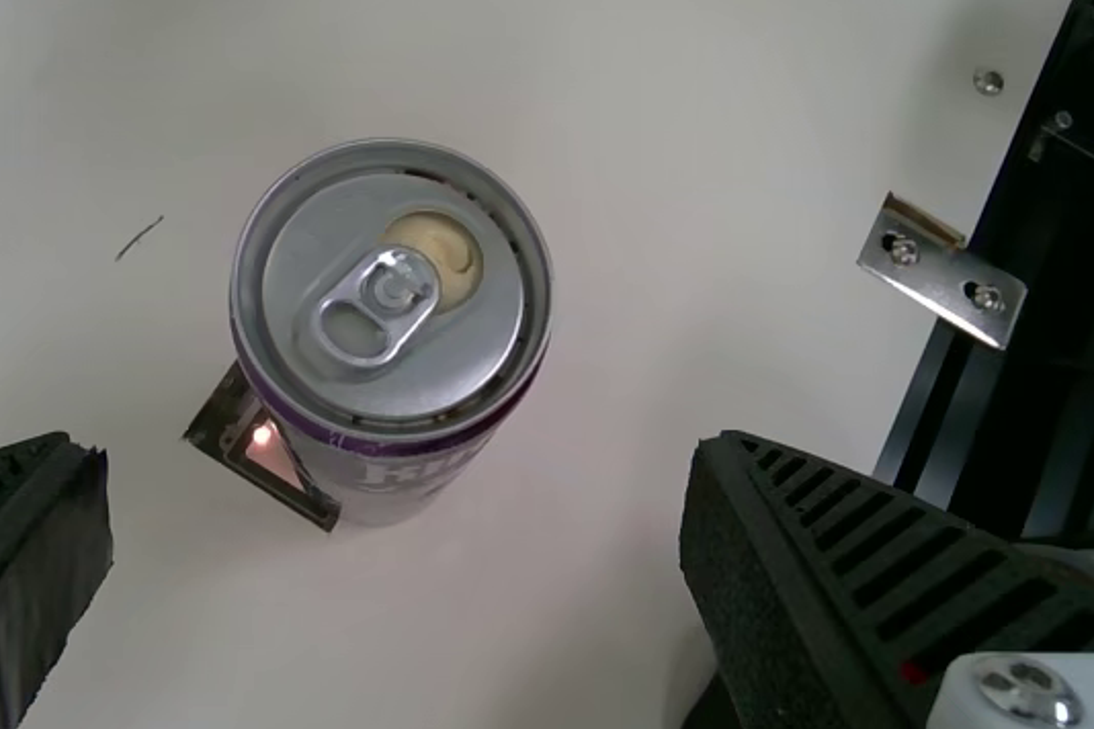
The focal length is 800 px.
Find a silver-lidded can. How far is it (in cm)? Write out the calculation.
Position in the image: (390, 304)
Opposite edges: (296, 169), (487, 440)
Size in pixels = sqrt((487 - 296)^2 + (440 - 169)^2) = 332 px
Real size ≈ 5.8 cm
Depth = focal length * real size / size in pixels = 800 * 5.8 / 332 = 14.0 cm
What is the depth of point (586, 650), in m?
0.274
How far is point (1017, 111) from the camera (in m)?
0.352
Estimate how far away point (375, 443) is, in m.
0.132
